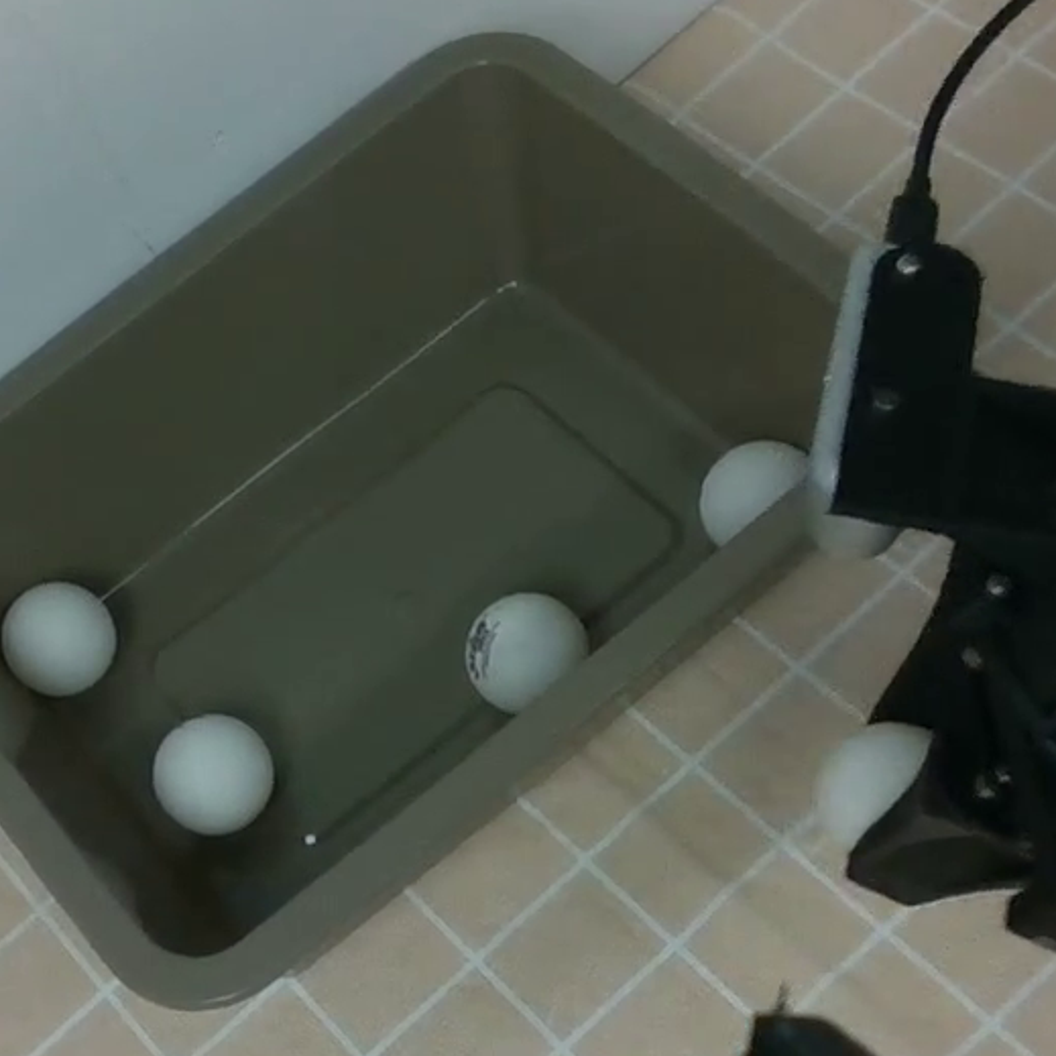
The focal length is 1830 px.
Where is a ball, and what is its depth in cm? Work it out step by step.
Location: (212, 761)
Edge pixels: (171, 731), (256, 816)
Apparent span = sqrt((256 - 171)^2 + (816 - 731)^2) = 120 px
Physical span: about 3.9 cm
Distance = focal length * physical span / apparent span = 1830 * 3.9 / 120 = 59.5 cm
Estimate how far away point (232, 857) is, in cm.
61.4
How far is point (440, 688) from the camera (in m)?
0.62
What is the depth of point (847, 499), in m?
0.38
